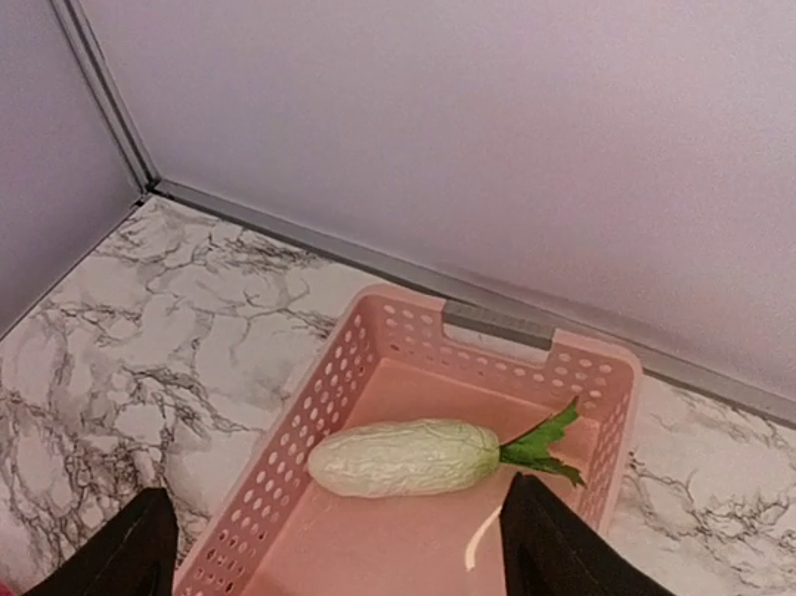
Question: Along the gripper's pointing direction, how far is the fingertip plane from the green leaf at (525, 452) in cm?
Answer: In the gripper's forward direction, the gap from the tips to the green leaf at (525, 452) measures 15.1 centimeters.

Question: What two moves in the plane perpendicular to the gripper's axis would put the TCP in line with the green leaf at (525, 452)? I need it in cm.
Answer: The alignment correction needed for the green leaf at (525, 452) in the gripper's own frame is 12.7 centimeters right and 16.3 centimeters down.

